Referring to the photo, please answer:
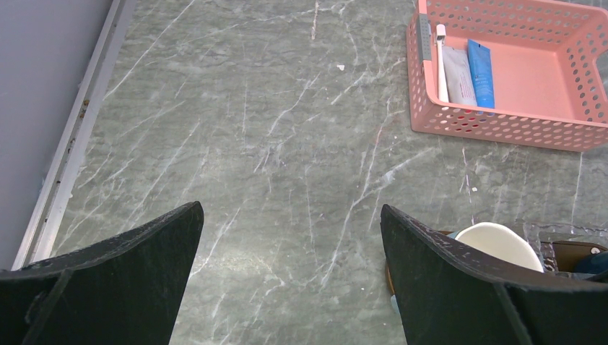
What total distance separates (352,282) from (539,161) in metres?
0.333

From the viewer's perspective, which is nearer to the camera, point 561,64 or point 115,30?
point 115,30

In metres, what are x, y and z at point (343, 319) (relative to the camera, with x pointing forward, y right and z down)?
(0.350, 0.044, 0.165)

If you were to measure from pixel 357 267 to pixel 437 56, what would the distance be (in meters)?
0.355

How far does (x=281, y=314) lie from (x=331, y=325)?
0.056 metres

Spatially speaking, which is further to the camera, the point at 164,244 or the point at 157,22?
the point at 157,22

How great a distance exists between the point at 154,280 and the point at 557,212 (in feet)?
1.691

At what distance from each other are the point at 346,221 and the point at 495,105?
12.05 inches

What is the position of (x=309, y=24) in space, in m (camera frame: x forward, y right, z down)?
(0.500, 0.009, -0.237)

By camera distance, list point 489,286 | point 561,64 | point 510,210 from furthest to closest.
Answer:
point 561,64, point 510,210, point 489,286

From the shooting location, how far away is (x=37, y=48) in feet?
1.238

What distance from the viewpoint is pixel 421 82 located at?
411mm

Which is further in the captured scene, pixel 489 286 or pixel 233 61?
pixel 233 61

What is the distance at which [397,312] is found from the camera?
14.01 inches

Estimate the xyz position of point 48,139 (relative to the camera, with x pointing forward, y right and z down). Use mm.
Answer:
(400, -332, -42)

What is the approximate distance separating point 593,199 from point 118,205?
25.07 inches

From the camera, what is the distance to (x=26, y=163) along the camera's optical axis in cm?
37.2

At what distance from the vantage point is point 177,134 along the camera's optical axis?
408 mm

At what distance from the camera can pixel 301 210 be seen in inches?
15.33

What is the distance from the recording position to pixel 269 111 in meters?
0.435

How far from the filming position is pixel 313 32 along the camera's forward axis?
1.620 ft

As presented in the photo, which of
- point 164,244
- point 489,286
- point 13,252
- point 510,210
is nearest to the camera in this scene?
point 489,286

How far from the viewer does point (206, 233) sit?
367 millimetres
